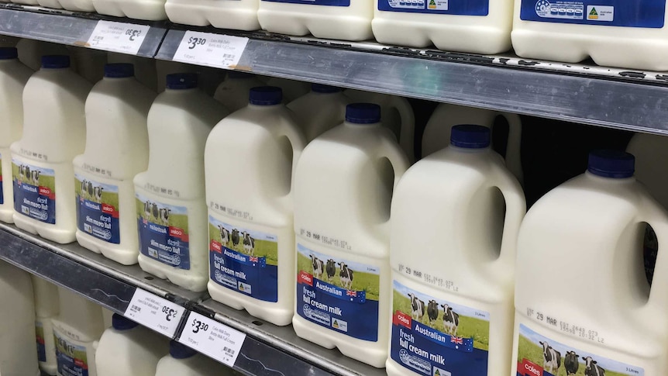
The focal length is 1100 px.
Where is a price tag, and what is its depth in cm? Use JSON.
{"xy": [210, 50], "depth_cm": 114.8}
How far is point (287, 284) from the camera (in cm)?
121.4
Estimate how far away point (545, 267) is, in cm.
98.6
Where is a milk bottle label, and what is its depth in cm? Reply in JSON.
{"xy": [338, 293], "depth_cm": 114.4}
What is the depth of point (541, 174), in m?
1.216
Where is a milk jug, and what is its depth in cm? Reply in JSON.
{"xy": [346, 236], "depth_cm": 112.3}
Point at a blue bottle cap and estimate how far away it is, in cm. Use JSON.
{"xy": [611, 163], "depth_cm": 96.6}
